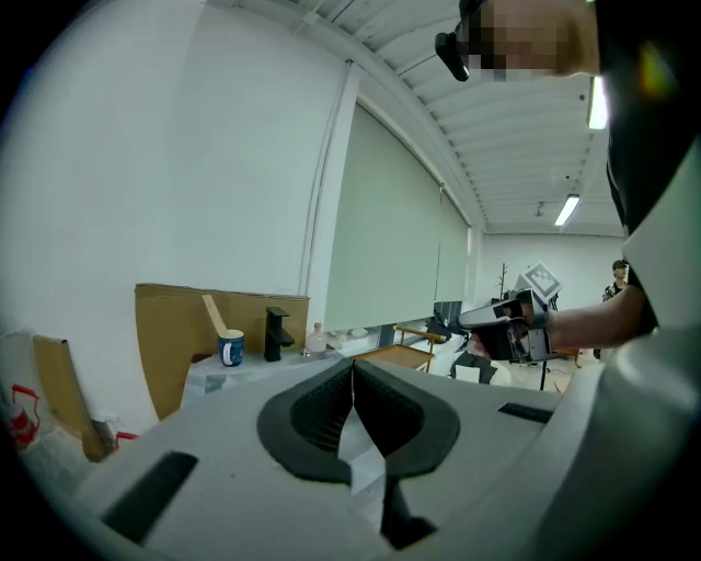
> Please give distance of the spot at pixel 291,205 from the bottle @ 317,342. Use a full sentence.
The spot at pixel 291,205 and the bottle @ 317,342 are 0.56 m apart.
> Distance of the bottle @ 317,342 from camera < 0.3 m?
no
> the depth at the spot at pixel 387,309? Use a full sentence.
The camera depth at the spot at pixel 387,309 is 1.33 m.
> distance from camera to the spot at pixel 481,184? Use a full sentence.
The camera is separated from the spot at pixel 481,184 by 2.19 m.
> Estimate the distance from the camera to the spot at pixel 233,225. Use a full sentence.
Looking through the camera, the spot at pixel 233,225 is about 0.49 m away.
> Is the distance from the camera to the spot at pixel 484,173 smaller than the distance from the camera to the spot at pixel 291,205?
no
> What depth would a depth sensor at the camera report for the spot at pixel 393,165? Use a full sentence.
The depth of the spot at pixel 393,165 is 1.32 m.
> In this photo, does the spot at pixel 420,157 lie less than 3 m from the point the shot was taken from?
yes
